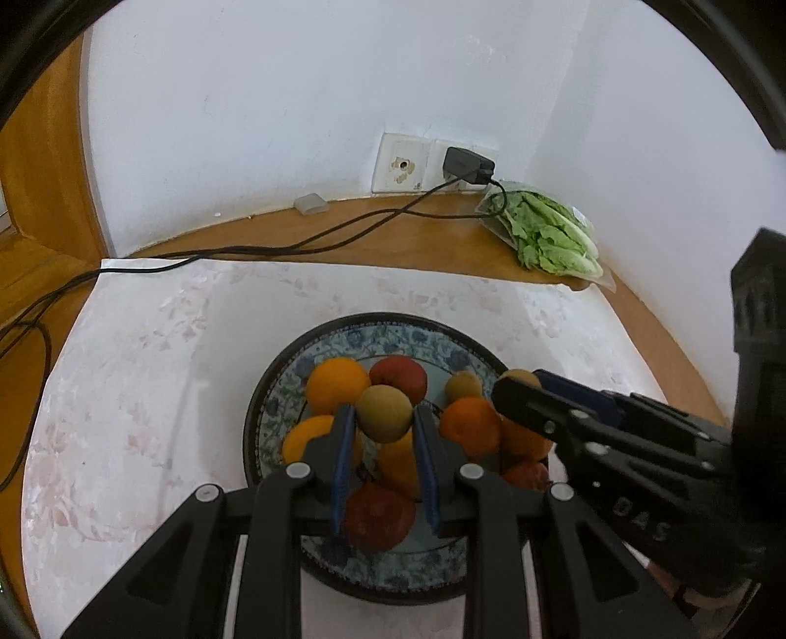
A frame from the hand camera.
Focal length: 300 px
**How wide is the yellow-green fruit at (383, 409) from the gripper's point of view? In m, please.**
0.022 m

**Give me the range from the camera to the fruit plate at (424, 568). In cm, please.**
11.3 cm

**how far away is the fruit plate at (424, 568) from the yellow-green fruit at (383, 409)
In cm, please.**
8.7 cm

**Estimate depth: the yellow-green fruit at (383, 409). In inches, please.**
4.4 in

